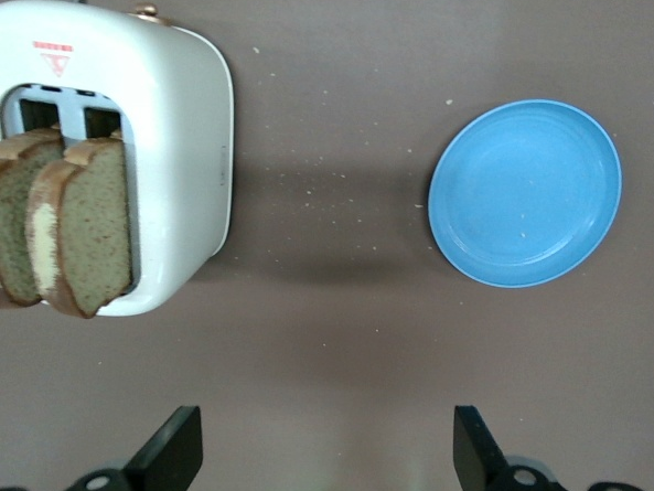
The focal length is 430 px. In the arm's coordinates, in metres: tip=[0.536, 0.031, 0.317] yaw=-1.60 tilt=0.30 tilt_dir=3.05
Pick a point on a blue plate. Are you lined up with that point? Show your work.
Blue plate: pixel (525, 190)
Where the gripper would land: (351, 197)
Gap right in the image ~ 0.185 m
Gap up in the image ~ 0.007 m
Image right, in the arm's axes = (cos(yaw), sin(yaw)) = (cos(-1.60), sin(-1.60)) = (-0.029, -1.000)
Image up, in the arm's axes = (-sin(yaw), cos(yaw)) = (1.000, -0.029)
Move = gap right * image right + gap up * image up = 0.185 * (-0.029, -1.000) + 0.007 * (1.000, -0.029) = (0.002, -0.185) m
Goal = tip + move = (0.536, 0.031) + (0.002, -0.185) = (0.538, -0.154) m
Length of the move = sqrt(0.002**2 + (-0.185)**2) = 0.185 m
Lined up (within 0.02 m)? 0.185 >= 0.02, so no
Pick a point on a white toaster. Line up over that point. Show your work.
White toaster: pixel (99, 71)
Where the gripper would land: (351, 197)
Gap right in the image ~ -0.154 m
Gap up in the image ~ 0.128 m
Image right, in the arm's axes = (cos(yaw), sin(yaw)) = (cos(-1.60), sin(-1.60)) = (-0.029, -1.000)
Image up, in the arm's axes = (-sin(yaw), cos(yaw)) = (1.000, -0.029)
Move = gap right * image right + gap up * image up = -0.154 * (-0.029, -1.000) + 0.128 * (1.000, -0.029) = (0.132, 0.150) m
Goal = tip + move = (0.536, 0.031) + (0.132, 0.150) = (0.668, 0.181) m
Length of the move = sqrt(0.132**2 + 0.150**2) = 0.200 m
Lined up to begin with (within 0.02 m)? 0.200 >= 0.02, so no
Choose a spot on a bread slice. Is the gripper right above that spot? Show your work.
Bread slice: pixel (77, 210)
Where the gripper would land: (351, 197)
Gap right in the image ~ -0.155 m
Gap up in the image ~ 0.052 m (measured parallel to the ground, though from here the point appears below the landing spot)
Image right, in the arm's axes = (cos(yaw), sin(yaw)) = (cos(-1.60), sin(-1.60)) = (-0.029, -1.000)
Image up, in the arm's axes = (-sin(yaw), cos(yaw)) = (1.000, -0.029)
Move = gap right * image right + gap up * image up = -0.155 * (-0.029, -1.000) + 0.052 * (1.000, -0.029) = (0.056, 0.153) m
Goal = tip + move = (0.536, 0.031) + (0.056, 0.153) = (0.592, 0.184) m
Length of the move = sqrt(0.056**2 + 0.153**2) = 0.163 m
Lined up (within 0.02 m)? 0.163 >= 0.02, so no
